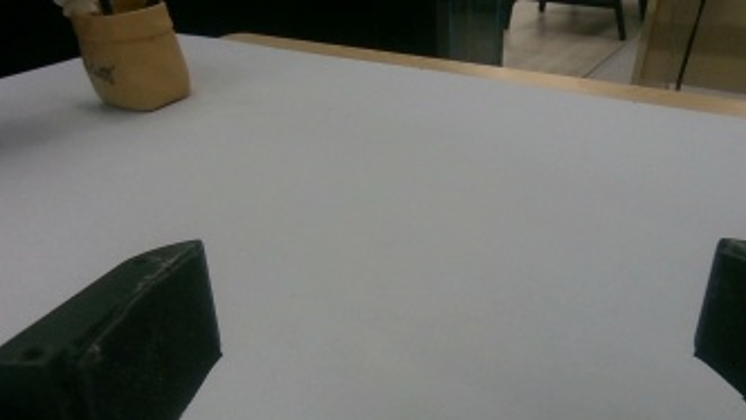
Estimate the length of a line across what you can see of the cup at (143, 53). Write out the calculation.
Actual size ≈ 7.7 cm
Edge pixels: (87, 70), (178, 44)
Apparent size = √((178 − 87)² + (70 − 44)²) = 95 px
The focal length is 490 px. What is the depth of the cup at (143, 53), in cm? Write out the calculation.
Distance from the camera = focal length × actual size / apparent size = 490 × 7.7 / 95 = 39.7 cm
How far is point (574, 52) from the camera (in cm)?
287.1
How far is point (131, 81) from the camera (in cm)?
40.4
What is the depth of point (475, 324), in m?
0.206
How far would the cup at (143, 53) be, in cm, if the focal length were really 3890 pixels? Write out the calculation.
Distance from the camera = focal length × actual size / apparent size = 3890 × 7.7 / 95 = 315.3 cm
